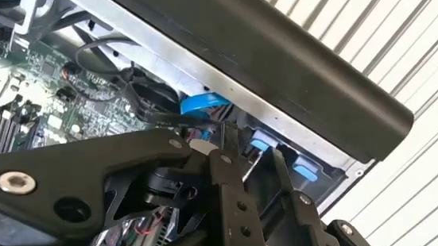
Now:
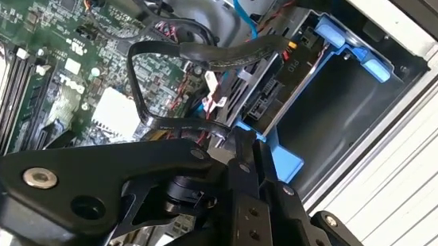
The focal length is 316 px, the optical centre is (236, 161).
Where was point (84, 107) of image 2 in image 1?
hidden
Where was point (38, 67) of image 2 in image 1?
[22, 127]
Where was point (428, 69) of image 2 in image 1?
[347, 177]
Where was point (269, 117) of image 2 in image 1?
hidden
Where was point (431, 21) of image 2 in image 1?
[343, 143]
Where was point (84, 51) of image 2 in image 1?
[65, 109]
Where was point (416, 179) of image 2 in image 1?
[380, 216]
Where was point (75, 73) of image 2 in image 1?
[58, 128]
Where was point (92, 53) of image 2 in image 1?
[72, 111]
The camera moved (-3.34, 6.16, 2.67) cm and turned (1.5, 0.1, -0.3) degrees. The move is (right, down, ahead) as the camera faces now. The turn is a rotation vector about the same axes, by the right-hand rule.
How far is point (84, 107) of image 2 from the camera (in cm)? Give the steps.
Match in image 1: hidden, so can't triangulate
Estimated depth ≈ 33.3 cm
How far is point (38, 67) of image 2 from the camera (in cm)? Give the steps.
Match in image 1: (22, 127)
Lens distortion: small
With the camera's turn undone = (22, 127) rotated by (-1.5, -0.1, 0.3) degrees = (22, 134)
Parallax in y = 134 − 67 = 67 px
Pixels from centre = 134 − 161 = -27 px
Depth = (focal length × move down − pixels from centre × move ahead) ÷ parallax = (316 × 6.16 − (-27) × 2.67) ÷ 67 = (1946.56 − (-72.09)) ÷ 67 = 2018.65 ÷ 67 = 30.1 cm
